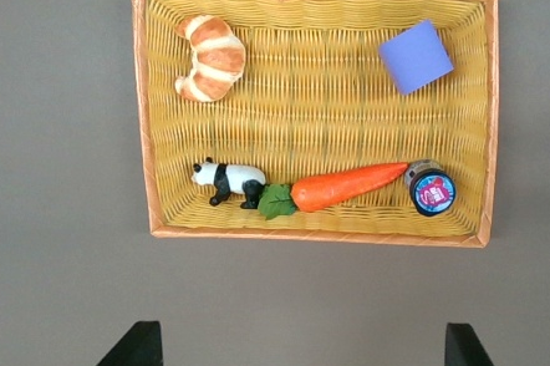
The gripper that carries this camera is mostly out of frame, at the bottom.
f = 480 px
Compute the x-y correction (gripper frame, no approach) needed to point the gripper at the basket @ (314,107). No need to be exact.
It's 1 centimetre left and 10 centimetres up.

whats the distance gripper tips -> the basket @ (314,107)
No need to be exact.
I estimate 45 centimetres.

